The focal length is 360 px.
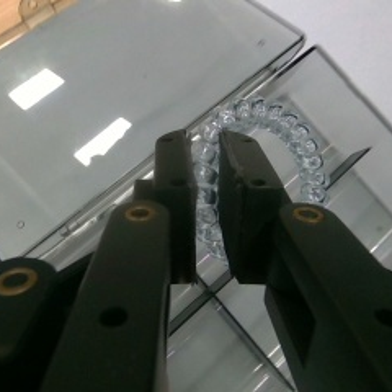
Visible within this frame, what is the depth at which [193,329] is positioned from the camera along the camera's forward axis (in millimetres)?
189

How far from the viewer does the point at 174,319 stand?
0.187 m

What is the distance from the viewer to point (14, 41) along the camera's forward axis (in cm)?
20.1

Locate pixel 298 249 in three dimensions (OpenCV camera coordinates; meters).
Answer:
(0.020, 0.010, 0.070)

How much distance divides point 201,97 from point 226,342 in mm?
140

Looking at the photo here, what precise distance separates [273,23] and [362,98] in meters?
0.075

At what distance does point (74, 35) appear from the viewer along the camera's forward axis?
0.208m

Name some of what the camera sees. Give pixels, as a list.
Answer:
- clear beaded bracelet (267,142)

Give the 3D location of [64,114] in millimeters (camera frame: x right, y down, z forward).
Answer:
(-75, -46, 197)

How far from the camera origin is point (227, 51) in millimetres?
222

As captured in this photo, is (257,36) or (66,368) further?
(257,36)

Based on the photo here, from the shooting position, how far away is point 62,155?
0.193m

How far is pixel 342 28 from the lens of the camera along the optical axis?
0.239m

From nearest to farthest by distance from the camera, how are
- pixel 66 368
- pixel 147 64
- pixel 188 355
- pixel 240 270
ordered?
pixel 66 368, pixel 240 270, pixel 188 355, pixel 147 64

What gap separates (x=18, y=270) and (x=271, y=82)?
191mm

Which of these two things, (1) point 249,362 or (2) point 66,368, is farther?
(1) point 249,362

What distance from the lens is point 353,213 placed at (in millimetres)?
217

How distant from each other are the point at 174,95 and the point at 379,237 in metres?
0.150
